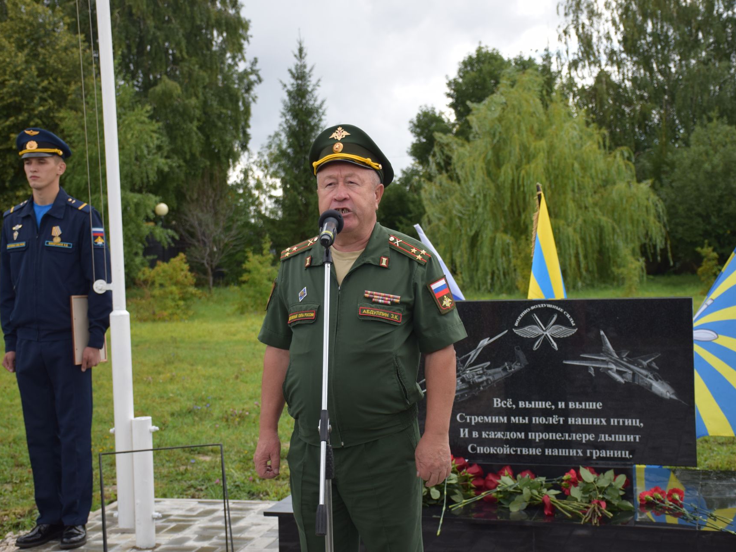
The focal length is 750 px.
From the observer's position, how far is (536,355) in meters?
4.27

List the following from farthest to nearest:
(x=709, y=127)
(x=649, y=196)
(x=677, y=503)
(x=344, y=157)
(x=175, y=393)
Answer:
(x=709, y=127) → (x=649, y=196) → (x=175, y=393) → (x=677, y=503) → (x=344, y=157)

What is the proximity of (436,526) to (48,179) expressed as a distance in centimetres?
302

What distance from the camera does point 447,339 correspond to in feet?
8.38

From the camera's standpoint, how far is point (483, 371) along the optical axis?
14.2 ft

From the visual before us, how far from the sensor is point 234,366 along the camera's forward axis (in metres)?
11.6

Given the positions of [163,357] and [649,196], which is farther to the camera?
[649,196]

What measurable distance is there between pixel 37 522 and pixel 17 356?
3.27ft

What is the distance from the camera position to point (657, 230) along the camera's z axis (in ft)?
60.4

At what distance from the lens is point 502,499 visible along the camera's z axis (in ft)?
13.3

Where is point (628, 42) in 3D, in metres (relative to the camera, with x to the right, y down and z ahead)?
(10.76, -9.63, 30.92)

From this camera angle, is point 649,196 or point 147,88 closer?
point 649,196

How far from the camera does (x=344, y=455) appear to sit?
8.25ft

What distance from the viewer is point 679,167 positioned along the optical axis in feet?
96.5

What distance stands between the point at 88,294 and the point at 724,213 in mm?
28114

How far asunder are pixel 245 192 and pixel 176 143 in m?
5.25

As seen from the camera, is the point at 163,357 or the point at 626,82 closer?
the point at 163,357

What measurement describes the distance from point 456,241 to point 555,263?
12.3 m

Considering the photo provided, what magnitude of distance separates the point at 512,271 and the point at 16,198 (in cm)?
1559

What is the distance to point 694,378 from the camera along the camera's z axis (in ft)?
15.5

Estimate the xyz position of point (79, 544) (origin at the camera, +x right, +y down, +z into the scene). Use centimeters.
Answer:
(-167, 156, 433)

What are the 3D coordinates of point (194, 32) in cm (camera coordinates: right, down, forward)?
(-734, -1029, 3149)

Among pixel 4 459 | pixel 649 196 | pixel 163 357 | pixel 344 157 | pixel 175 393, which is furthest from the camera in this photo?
pixel 649 196
